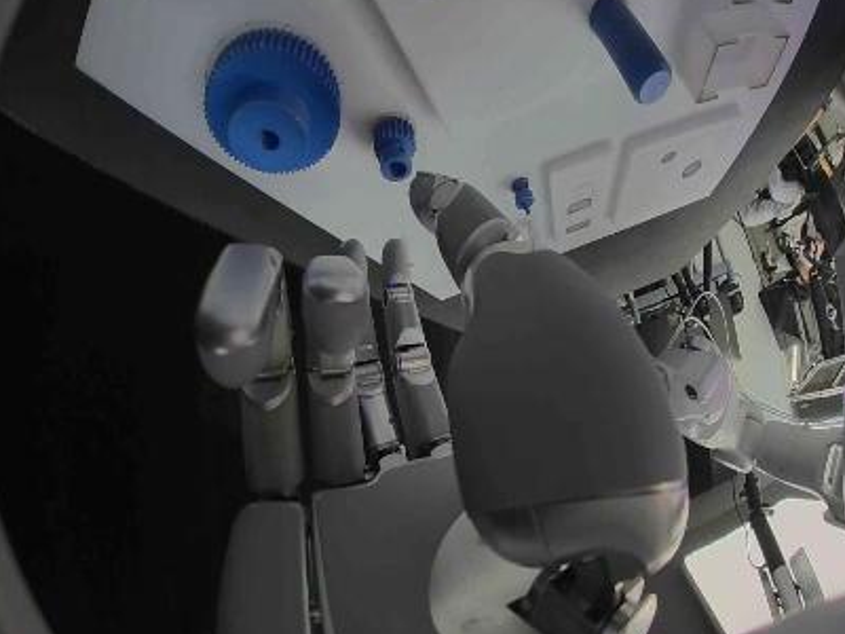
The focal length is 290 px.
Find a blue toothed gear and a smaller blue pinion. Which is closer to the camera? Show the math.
Blue toothed gear: pixel (271, 98), depth ~ 8.4 cm
Smaller blue pinion: pixel (396, 144), depth ~ 12.6 cm
Comparison: 8.4 < 12.6
Answer: blue toothed gear
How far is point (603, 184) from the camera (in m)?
0.203
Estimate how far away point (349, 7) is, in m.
0.081
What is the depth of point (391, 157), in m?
0.126
